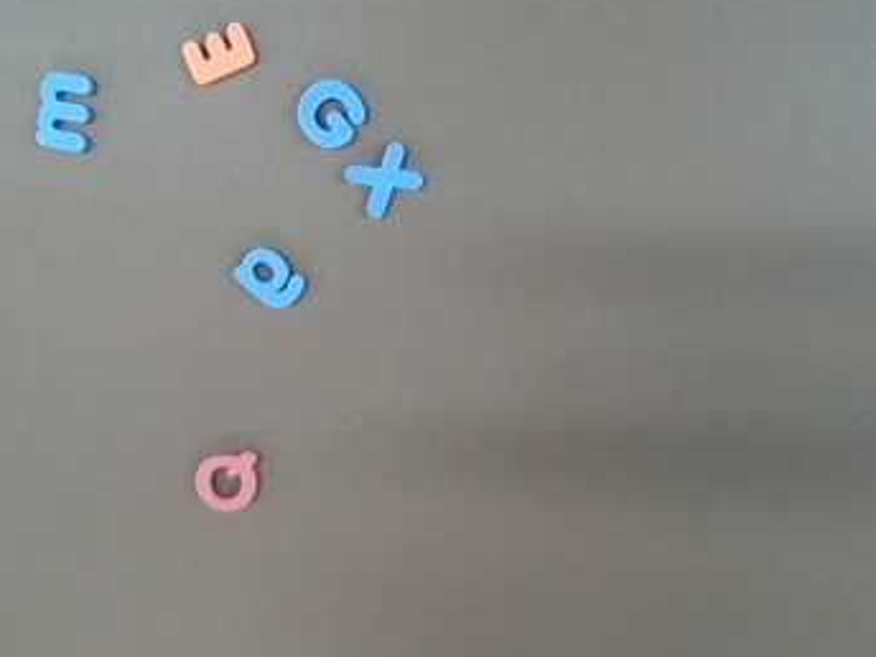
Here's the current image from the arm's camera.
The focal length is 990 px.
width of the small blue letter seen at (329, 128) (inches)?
In reality, the small blue letter seen at (329, 128) is 1.3 inches wide.
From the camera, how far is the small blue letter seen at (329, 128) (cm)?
The distance from the camera to the small blue letter seen at (329, 128) is 48.8 centimeters.
